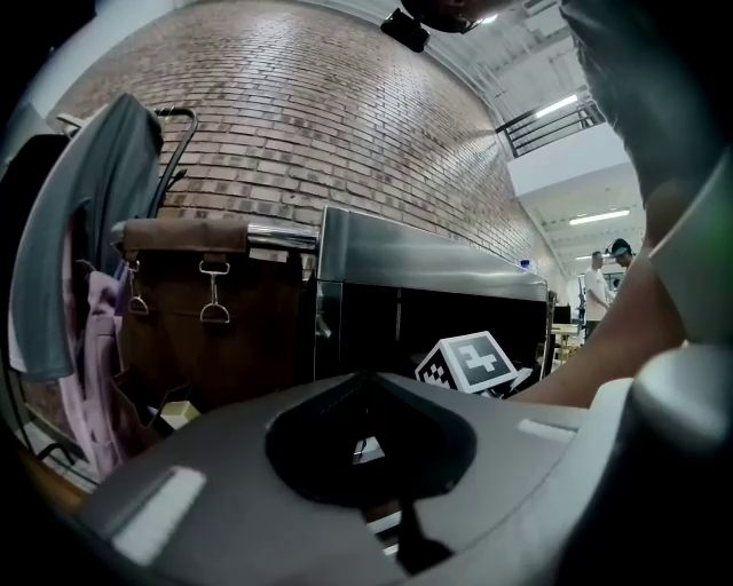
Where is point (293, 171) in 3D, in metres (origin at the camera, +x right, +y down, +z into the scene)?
(-0.285, -0.471, 0.576)

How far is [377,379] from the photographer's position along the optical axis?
0.094m

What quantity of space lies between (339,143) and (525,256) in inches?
95.06

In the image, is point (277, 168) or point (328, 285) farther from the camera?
point (277, 168)

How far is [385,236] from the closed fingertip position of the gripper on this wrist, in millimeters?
138

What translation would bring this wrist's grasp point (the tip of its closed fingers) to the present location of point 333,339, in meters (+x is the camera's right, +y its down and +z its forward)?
(-0.039, -0.006, 0.050)

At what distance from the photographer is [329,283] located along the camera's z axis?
0.526ft

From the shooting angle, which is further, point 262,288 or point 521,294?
point 521,294

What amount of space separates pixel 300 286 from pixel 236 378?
0.416 feet

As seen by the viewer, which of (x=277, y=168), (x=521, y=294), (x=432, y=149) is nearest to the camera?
(x=521, y=294)

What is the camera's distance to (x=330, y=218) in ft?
0.538

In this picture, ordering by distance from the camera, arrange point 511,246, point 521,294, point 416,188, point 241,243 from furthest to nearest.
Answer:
point 511,246, point 416,188, point 521,294, point 241,243

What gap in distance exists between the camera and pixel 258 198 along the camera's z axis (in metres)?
0.521

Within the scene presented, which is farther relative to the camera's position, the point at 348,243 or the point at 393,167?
the point at 393,167

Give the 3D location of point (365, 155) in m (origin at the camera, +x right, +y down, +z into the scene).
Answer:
(0.000, -0.666, 0.726)

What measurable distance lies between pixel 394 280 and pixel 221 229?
181mm

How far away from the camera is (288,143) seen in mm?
561

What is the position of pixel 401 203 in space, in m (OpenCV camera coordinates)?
(0.178, -0.437, 0.806)

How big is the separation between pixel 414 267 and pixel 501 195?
2.180 meters

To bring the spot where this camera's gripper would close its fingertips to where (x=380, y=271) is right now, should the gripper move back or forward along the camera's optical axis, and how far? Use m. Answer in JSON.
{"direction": "forward", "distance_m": 0.072}

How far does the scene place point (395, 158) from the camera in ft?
2.660

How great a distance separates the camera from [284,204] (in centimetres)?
56.5

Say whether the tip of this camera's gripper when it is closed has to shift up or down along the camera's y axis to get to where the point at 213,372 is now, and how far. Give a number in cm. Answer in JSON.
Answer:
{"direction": "down", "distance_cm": 3.5}

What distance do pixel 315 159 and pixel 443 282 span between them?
0.742 meters

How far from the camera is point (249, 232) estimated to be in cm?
14.0

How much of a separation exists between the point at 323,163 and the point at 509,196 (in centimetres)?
228.2

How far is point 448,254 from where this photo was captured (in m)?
0.226
